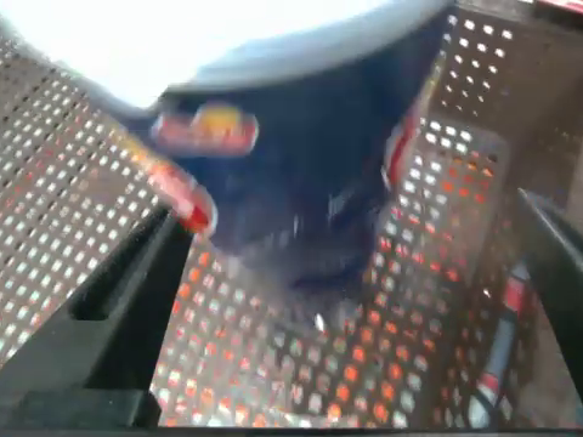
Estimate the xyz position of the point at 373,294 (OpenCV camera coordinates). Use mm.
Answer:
(47, 44, 224)

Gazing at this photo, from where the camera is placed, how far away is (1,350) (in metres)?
0.24

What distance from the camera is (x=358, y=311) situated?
8.68 inches

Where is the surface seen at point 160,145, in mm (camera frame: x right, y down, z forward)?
(-20, -11, 62)

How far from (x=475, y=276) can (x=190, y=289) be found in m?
0.17

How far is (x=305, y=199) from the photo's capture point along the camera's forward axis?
74 mm

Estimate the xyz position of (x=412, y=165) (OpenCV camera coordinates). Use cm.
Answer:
(7.9, -3.4, 25.4)

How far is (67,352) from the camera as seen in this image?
7.5 centimetres

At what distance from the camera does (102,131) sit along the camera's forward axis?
30.0cm

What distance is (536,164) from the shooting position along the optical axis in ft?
0.69

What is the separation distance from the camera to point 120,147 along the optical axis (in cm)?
29.2

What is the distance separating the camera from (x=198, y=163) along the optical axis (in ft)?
0.21

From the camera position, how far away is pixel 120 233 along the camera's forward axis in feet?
0.87
